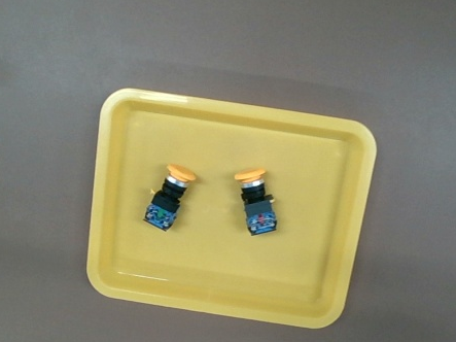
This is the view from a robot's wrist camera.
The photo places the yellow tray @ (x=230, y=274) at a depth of 532 millimeters.
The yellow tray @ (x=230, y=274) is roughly 333 millimeters across.
